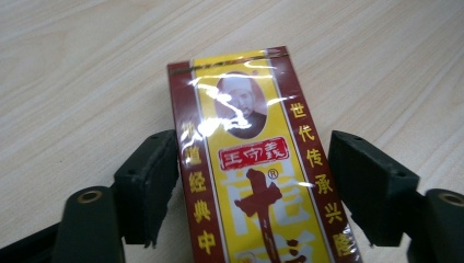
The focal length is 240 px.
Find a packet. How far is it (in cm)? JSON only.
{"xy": [257, 164], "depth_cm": 9.6}
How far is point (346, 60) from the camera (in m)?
0.145
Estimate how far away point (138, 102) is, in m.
0.131
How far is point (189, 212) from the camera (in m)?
0.089
